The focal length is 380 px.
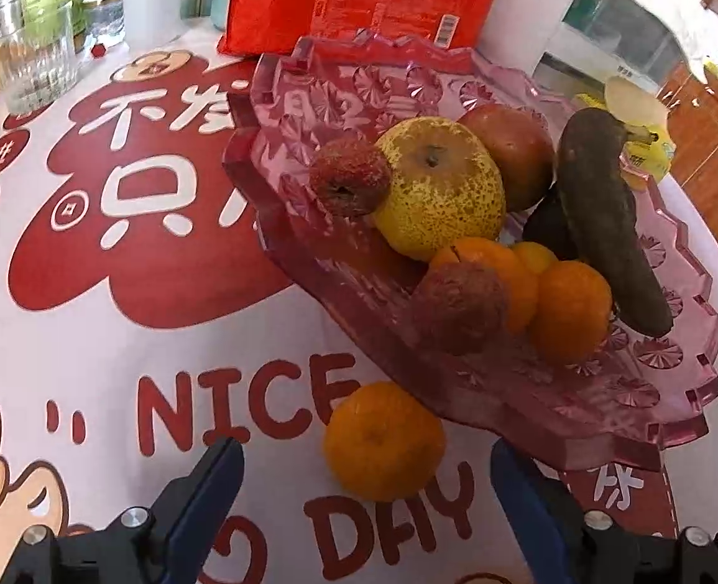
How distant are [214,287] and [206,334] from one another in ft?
0.076

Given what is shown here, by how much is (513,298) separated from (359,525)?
0.101 m

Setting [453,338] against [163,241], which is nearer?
[453,338]

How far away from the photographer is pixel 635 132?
0.572 feet

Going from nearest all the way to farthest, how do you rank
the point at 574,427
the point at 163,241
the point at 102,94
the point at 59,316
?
1. the point at 574,427
2. the point at 59,316
3. the point at 163,241
4. the point at 102,94

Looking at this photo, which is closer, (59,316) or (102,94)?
(59,316)

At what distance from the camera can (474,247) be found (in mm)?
137

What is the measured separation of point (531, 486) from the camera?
3.16 inches

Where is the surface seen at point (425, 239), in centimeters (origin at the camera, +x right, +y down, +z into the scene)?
(2.7, -2.2, 15.6)

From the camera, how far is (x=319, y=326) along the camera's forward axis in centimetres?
16.3

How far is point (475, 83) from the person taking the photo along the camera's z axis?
0.784 ft

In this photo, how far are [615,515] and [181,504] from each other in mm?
202

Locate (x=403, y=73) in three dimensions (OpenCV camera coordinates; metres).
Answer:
(0.028, -0.145, 0.222)

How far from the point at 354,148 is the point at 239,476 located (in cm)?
11.9

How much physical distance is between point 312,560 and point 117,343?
0.383ft

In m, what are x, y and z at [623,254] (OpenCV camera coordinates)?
(0.117, -0.021, 0.141)

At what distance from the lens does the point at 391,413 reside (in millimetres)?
114

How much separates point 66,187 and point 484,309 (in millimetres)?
234

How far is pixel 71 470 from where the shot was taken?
0.104 m

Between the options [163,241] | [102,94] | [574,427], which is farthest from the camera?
[102,94]

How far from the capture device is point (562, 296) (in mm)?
137

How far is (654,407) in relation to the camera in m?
0.110

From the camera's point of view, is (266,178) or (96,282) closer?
(266,178)
